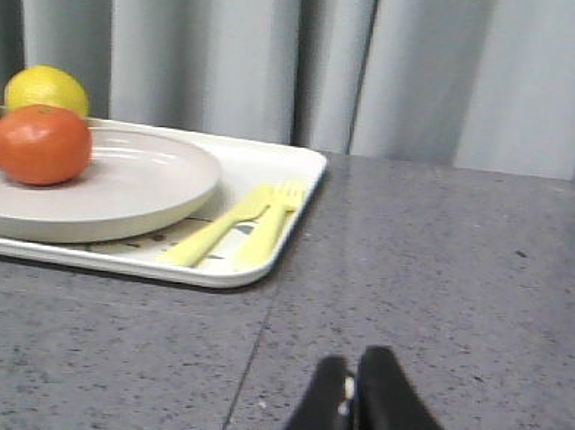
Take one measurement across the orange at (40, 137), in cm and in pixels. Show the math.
Physical span: about 6.0 cm
Edge pixels: (40, 106), (40, 185)
Span in pixels = 185 - 106 = 79 px
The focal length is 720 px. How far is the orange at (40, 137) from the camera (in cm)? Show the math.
Distance = focal length * physical span / span in pixels = 720 * 6.0 / 79 = 54.7 cm
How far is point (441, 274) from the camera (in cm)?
50.1
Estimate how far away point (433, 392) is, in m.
0.376
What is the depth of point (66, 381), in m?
0.355
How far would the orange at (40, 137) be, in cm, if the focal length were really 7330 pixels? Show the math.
Distance = focal length * physical span / span in pixels = 7330 * 6.0 / 79 = 556.7 cm
